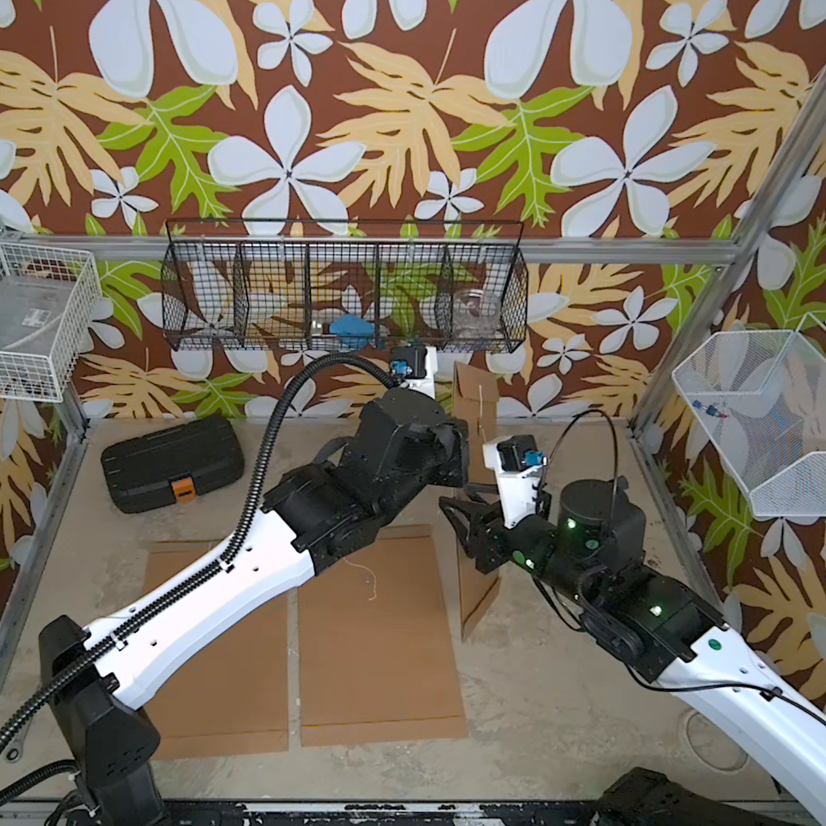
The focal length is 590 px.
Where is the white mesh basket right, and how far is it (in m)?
(787, 408), 0.868 m
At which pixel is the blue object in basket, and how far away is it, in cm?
(353, 333), 95.3 cm
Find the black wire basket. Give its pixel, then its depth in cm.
(322, 288), 98.9 cm
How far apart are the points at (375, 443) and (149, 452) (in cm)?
71.3
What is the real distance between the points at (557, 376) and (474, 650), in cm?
59.0
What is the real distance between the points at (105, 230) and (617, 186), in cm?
79.8
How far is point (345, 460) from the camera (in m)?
0.525
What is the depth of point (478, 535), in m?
0.616
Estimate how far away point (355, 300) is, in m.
1.016
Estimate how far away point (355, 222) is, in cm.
93.6
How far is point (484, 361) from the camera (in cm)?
116.2
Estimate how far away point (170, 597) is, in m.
0.454
